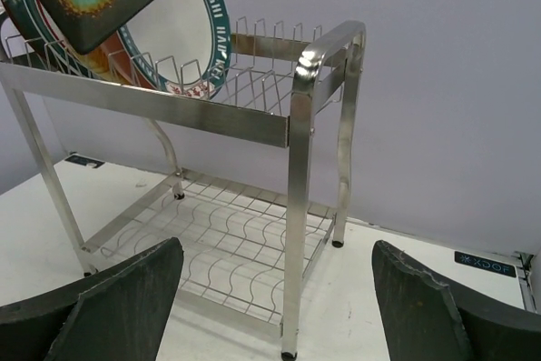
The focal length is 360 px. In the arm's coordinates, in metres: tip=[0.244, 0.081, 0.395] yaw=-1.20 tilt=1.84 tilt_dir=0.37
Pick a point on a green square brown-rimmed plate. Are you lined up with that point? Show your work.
Green square brown-rimmed plate: at (87, 13)
Going straight down, the gripper lands: below the picture
Gap right in the picture ≈ -0.168 m
Gap up in the picture ≈ 0.227 m
Picture right, in the arm's axes = (cos(yaw), sin(yaw)) = (cos(-1.20), sin(-1.20)) = (0.362, -0.932)
Picture up, in the arm's axes = (-sin(yaw), cos(yaw)) = (0.932, 0.362)
Move = gap right × picture right + gap up × picture up = -0.168 × (0.362, -0.932) + 0.227 × (0.932, 0.362) = (0.151, 0.239) m
Goal = tip + move = (0.244, 0.081) + (0.151, 0.239) = (0.395, 0.320) m
Length of the move = √(0.151² + 0.239²) = 0.283 m
Lined up (within 0.02 m)? 0.283 ≥ 0.02, so no
